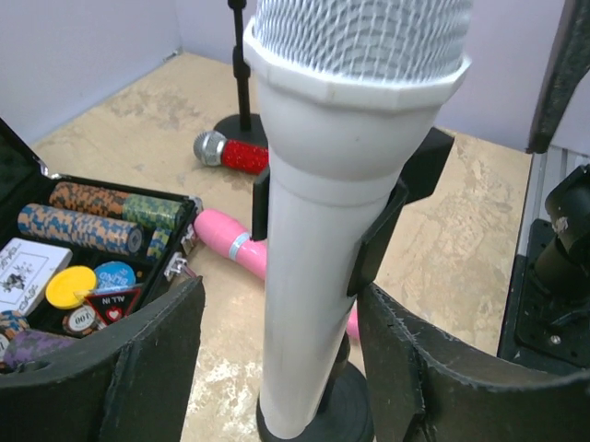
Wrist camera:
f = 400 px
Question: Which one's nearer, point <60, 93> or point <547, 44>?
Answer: point <547, 44>

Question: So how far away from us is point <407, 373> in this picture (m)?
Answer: 0.085

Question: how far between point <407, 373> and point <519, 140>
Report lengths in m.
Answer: 0.695

